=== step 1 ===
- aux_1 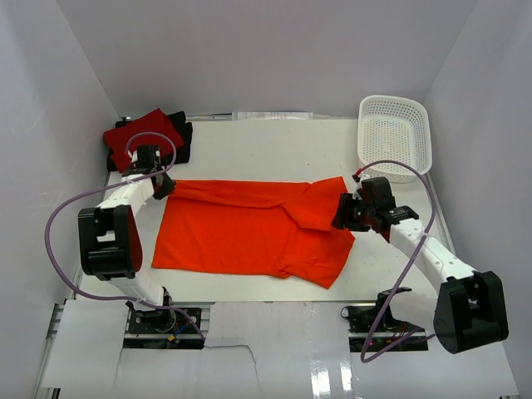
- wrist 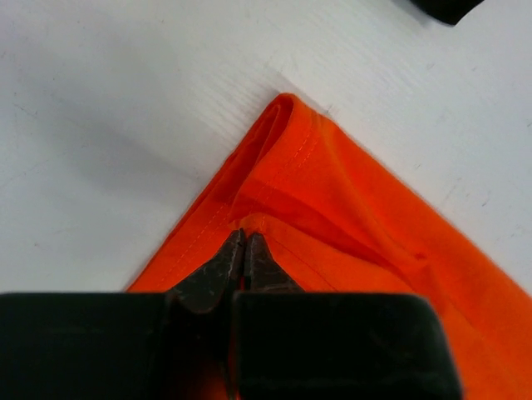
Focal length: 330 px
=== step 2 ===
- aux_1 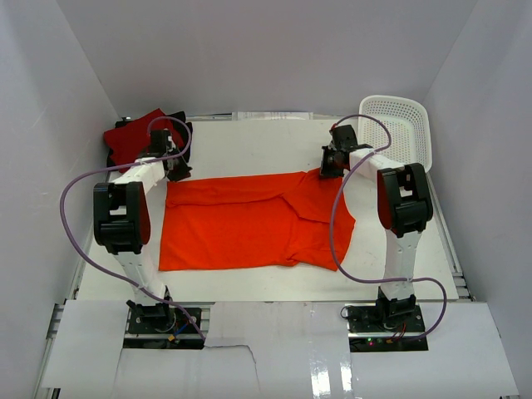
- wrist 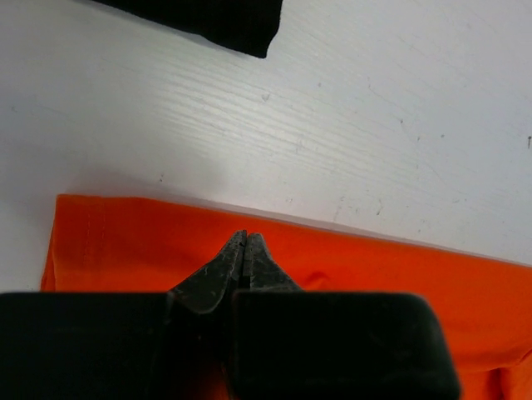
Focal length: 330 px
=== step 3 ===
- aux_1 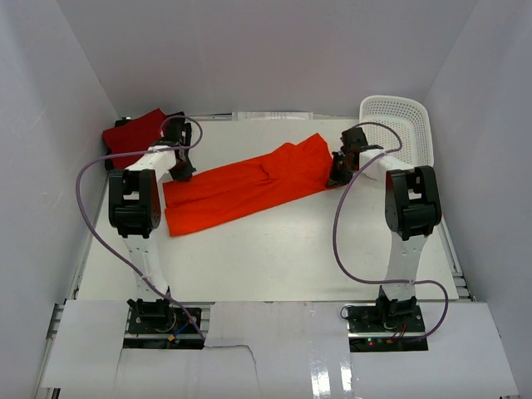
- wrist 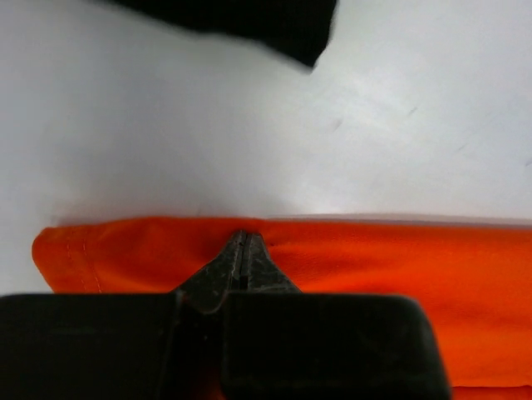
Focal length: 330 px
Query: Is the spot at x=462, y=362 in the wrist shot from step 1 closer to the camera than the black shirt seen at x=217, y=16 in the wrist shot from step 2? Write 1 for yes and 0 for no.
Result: 0
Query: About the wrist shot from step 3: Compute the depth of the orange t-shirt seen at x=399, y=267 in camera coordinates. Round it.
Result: 15 centimetres.
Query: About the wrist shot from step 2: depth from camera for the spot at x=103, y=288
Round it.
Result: 17 centimetres.
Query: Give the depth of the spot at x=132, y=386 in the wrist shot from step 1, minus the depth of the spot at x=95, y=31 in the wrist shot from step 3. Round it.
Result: -8 centimetres.
